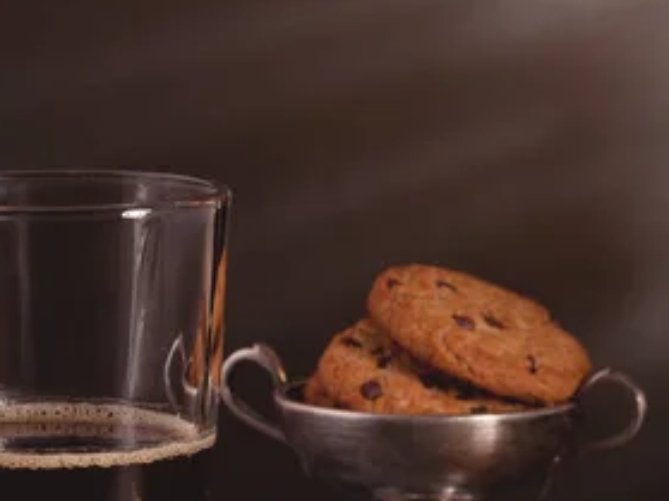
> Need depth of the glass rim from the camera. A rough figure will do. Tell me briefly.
It's about 0.71 m away.
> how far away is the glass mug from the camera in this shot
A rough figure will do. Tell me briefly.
The depth is 0.67 m.
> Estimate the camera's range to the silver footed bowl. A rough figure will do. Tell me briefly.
Somewhere near 0.79 m.
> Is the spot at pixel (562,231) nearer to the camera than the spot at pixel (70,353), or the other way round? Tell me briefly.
The spot at pixel (70,353) is nearer.
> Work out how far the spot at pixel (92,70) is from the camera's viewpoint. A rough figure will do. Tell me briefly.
Close to 0.95 m.
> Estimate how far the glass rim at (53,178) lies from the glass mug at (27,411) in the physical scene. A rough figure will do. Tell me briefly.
That's roughly 0.07 m.
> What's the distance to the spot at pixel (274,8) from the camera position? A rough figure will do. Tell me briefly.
About 0.95 m.
